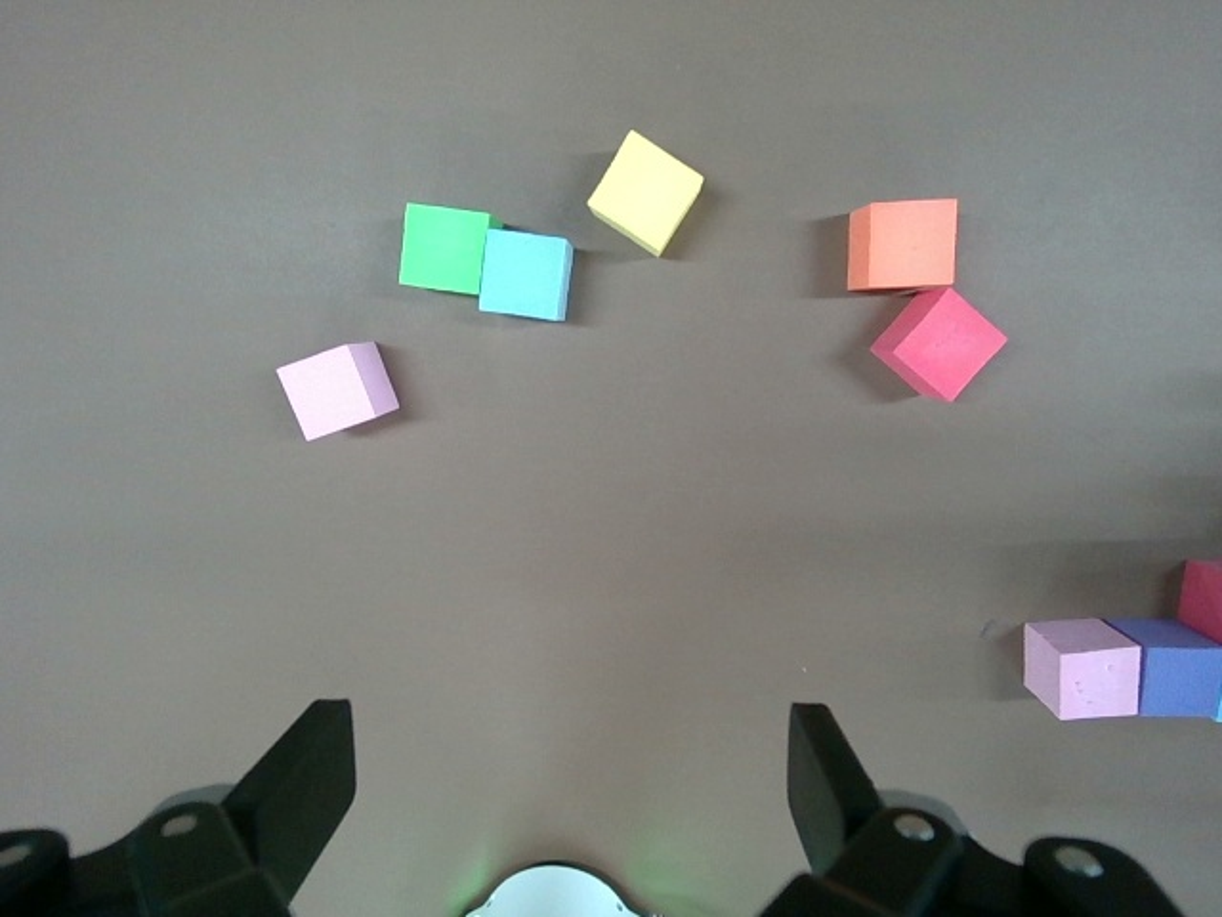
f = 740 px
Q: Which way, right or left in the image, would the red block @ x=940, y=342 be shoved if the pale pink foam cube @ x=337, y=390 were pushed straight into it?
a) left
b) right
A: b) right
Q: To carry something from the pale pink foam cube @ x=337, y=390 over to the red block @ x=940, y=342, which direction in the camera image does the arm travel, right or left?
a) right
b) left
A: a) right
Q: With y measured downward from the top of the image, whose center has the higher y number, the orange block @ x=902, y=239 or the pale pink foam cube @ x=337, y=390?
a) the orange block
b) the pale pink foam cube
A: b) the pale pink foam cube
